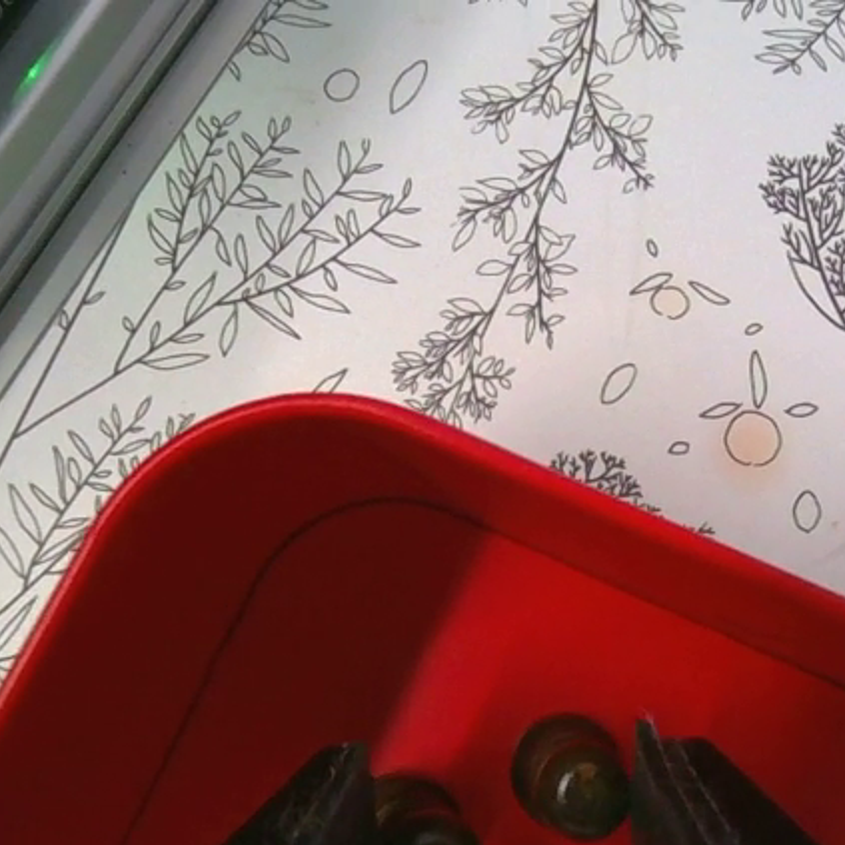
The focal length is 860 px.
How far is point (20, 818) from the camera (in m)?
0.082
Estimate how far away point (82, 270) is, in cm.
13.9
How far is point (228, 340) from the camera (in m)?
0.137
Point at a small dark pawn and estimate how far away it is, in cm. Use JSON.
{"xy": [566, 764], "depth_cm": 10.8}
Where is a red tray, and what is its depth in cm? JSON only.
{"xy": [348, 580], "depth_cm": 12.7}
